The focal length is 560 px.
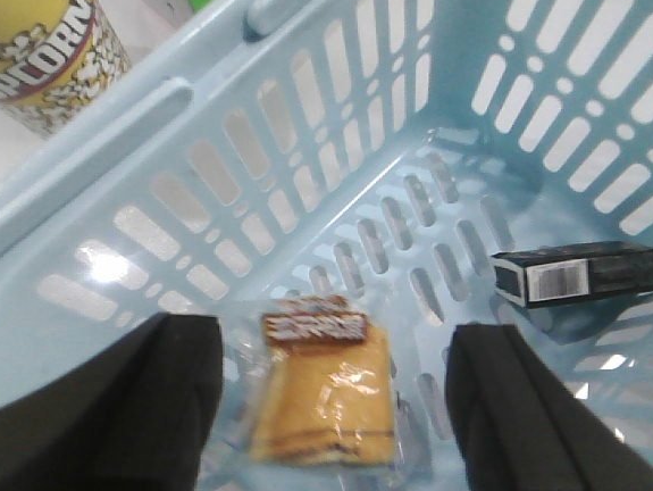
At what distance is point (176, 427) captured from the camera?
8.3cm

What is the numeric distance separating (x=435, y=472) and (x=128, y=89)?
0.255 m

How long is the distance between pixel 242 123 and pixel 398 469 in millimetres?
213

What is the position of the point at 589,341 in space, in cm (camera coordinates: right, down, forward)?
(15.0, 5.4, 31.6)

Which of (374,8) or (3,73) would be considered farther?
(3,73)

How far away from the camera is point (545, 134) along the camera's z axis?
0.320 meters

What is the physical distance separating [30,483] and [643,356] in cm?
25.5

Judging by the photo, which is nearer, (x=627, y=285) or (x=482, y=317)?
(x=627, y=285)

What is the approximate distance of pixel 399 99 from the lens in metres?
0.325

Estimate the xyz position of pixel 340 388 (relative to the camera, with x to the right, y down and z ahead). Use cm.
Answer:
(0.7, 7.3, 28.9)

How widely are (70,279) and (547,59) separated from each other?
24.5 centimetres

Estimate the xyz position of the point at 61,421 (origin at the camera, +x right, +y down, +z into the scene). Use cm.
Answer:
(-3.5, 2.3, 7.6)

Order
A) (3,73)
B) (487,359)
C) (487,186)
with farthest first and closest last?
1. (487,186)
2. (3,73)
3. (487,359)

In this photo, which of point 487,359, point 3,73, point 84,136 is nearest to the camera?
point 487,359

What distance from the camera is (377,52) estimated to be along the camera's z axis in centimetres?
27.1

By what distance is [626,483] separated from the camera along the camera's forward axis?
71 mm

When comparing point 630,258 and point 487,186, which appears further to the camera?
point 487,186

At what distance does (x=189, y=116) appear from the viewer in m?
0.209

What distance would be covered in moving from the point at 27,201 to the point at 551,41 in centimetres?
24.0

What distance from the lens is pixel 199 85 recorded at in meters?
0.205

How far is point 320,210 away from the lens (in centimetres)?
35.4

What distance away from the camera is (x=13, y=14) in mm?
280

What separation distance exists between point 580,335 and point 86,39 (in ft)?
1.114
